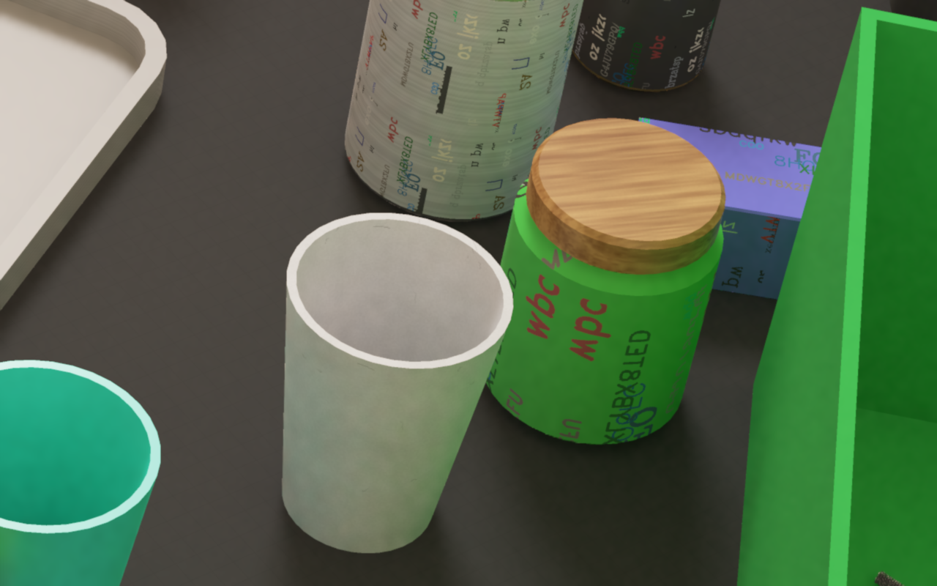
(1) Estimate the real-world distance between the jar at (607, 280) and the cup at (371, 409). Report lengths in metres.
Solution: 0.10
(2) How far away does the cup at (371, 409) sit from the point where this was shot in metres?
Solution: 1.29
(3) Checking: how far is the surface at (218, 294) from my camera right now in metres?
Solution: 1.43
(4) depth from camera for the jar at (607, 280)
Report lengths in metres.
Solution: 1.35
(5) So how far away from us is the surface at (153, 300) in this picture in metres?
Solution: 1.42
(6) Distance of the surface at (116, 477) from camera < 2 m? (yes/no)
Solution: Yes.
(7) How far are the surface at (218, 294) and the surface at (116, 477) from each other in metres?
Solution: 0.17
(8) Tell me if the surface at (788, 468) is nearer to the camera than 2 m. (yes/no)
Solution: Yes.
